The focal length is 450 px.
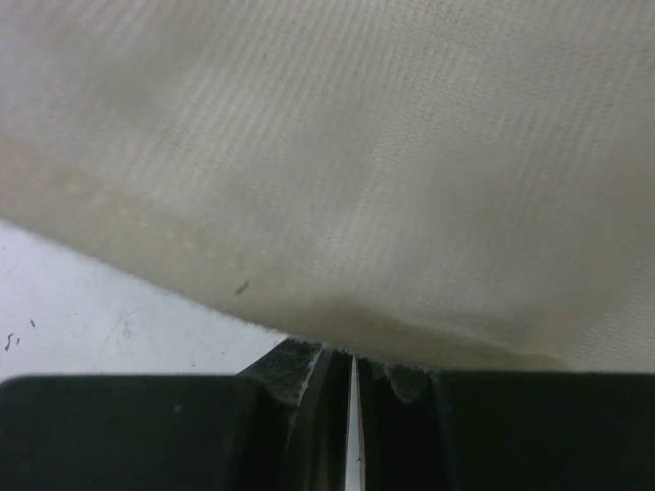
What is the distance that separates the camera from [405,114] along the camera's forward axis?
159 mm

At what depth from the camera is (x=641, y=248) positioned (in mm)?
139

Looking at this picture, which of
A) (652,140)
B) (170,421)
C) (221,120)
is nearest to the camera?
(170,421)

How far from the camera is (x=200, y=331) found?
175 millimetres

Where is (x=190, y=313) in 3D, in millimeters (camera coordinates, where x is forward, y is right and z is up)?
(178, -53, -26)

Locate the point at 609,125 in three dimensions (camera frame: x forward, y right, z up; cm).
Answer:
(14.1, 9.5, 4.1)

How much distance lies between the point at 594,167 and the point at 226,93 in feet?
0.447

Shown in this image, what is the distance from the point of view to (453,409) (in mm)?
36

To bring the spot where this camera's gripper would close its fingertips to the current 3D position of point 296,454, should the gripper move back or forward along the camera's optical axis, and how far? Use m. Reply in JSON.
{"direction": "back", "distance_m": 0.094}

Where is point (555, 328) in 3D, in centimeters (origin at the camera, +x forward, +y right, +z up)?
(14.5, 7.7, -2.8)

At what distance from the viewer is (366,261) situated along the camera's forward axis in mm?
159

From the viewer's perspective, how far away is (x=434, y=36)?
0.157 meters

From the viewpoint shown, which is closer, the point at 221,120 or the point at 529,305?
the point at 529,305

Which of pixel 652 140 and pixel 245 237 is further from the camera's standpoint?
pixel 245 237

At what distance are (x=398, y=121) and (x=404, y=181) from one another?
0.022m

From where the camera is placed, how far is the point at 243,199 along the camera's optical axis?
0.175m

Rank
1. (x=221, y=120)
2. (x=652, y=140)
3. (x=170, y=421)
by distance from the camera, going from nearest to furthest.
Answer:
(x=170, y=421) < (x=652, y=140) < (x=221, y=120)

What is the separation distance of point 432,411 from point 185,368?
15.4 centimetres

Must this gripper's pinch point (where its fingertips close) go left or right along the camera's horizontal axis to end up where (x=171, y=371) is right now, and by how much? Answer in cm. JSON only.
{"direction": "left", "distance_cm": 7.0}

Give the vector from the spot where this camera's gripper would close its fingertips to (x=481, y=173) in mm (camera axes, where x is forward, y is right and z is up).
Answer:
(3, 45, 43)

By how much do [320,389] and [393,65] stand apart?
125mm

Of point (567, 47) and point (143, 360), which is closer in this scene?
point (567, 47)

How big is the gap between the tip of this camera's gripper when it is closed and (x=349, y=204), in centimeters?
3.7

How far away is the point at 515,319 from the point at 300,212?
8.6 cm

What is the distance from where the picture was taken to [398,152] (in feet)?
0.524

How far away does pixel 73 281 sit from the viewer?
0.656 ft
